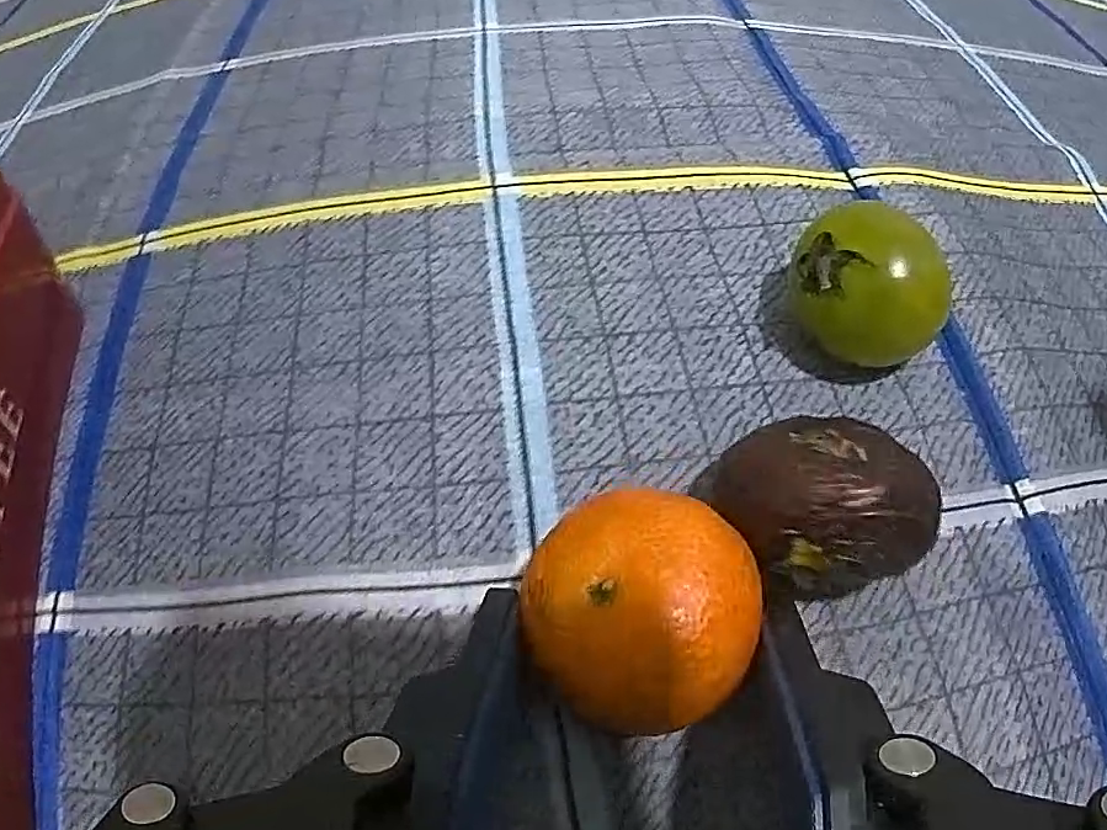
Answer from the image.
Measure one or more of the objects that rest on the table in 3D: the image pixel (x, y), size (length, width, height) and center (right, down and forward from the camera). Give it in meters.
green tomato: [869, 285], [0.032, 0.029, 0.030], [0.066, -0.023, 0.153] m

